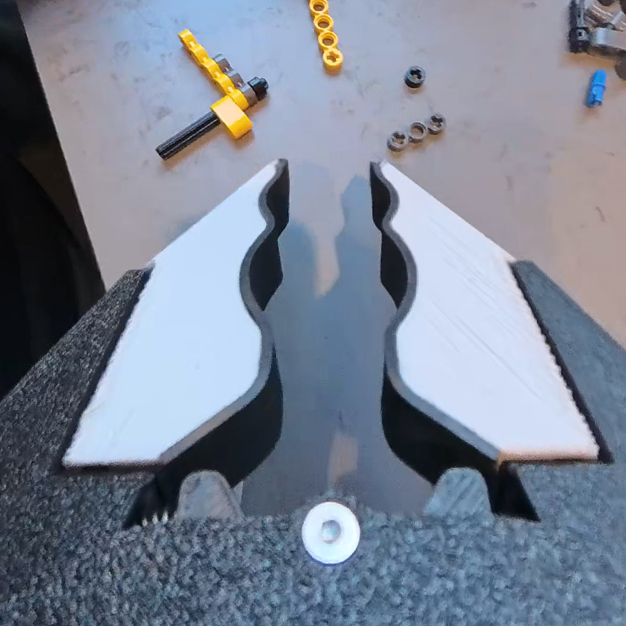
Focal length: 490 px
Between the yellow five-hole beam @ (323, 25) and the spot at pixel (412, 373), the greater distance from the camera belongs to the yellow five-hole beam @ (323, 25).
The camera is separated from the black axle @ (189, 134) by 6.6 in.
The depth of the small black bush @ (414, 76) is 6.9 in.
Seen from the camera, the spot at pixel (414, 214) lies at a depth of 4.2 in.
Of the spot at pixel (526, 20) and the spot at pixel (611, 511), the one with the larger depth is the spot at pixel (526, 20).
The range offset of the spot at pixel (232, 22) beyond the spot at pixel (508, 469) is 4.4 in.
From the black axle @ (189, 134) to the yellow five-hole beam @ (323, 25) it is 2.8 in.
